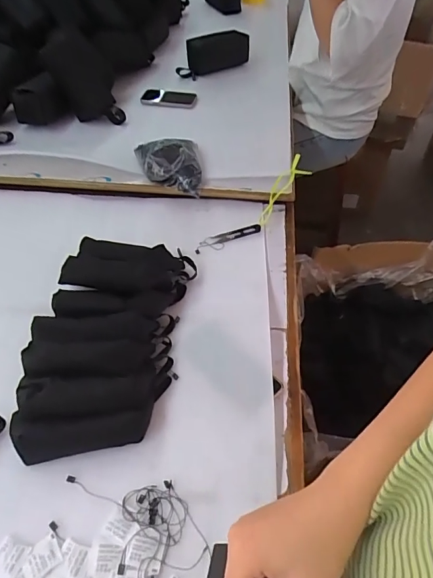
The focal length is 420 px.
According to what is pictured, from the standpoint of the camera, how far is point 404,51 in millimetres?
1324

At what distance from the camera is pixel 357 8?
870 millimetres

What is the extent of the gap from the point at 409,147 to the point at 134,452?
5.689 feet

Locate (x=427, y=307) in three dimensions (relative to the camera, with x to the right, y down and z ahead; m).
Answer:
(0.550, 0.047, 1.101)

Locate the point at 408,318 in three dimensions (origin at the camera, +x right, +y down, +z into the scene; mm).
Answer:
(491, 75, 1079)

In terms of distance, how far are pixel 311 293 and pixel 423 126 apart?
3.345 ft

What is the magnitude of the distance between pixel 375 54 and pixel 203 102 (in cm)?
47.6

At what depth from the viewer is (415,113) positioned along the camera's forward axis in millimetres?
1600

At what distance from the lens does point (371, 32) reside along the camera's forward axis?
3.131 feet

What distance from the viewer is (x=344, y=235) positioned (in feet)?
7.055

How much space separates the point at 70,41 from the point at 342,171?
3.809 ft

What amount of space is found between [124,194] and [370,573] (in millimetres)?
824

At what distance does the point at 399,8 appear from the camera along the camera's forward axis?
39.94 inches

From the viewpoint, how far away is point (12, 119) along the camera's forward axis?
3.449ft

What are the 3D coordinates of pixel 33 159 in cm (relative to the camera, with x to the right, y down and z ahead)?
(-39.9, -28.2, 91.8)

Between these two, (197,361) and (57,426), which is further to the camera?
(197,361)

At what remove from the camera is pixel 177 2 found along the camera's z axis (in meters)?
1.473

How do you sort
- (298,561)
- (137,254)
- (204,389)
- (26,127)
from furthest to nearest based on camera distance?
(26,127) > (137,254) > (204,389) > (298,561)

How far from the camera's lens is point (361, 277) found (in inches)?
46.21

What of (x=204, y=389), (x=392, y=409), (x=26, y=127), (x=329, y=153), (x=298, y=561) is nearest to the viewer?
(x=298, y=561)

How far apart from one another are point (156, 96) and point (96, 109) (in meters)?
0.235

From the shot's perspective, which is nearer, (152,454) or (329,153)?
(152,454)

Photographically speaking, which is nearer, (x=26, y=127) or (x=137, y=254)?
(x=137, y=254)
